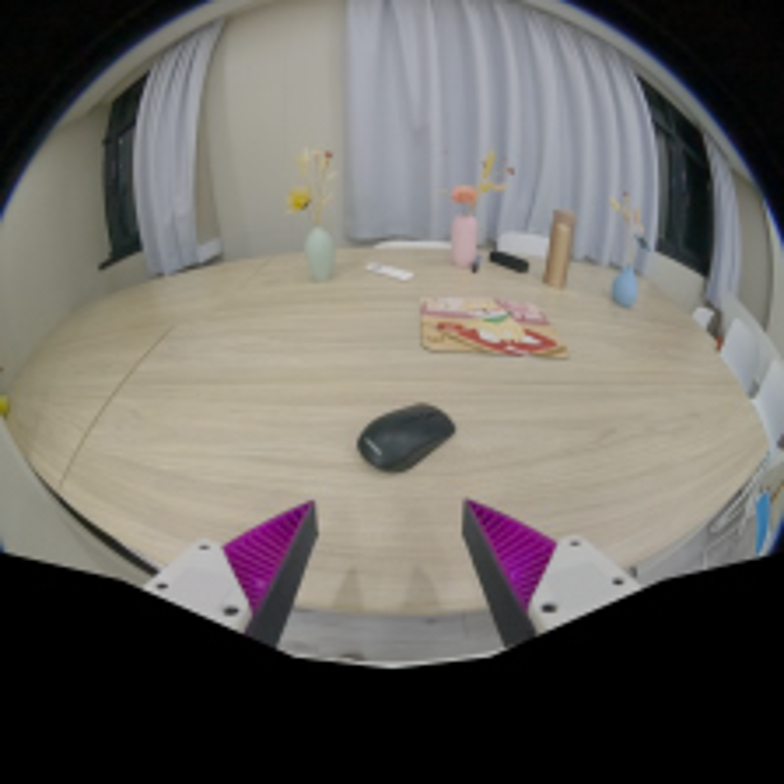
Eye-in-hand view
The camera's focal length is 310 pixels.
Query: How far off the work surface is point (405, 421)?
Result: About 1 in.
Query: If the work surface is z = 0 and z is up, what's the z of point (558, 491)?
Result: About 0 in.
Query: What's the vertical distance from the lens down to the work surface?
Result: About 10 in.
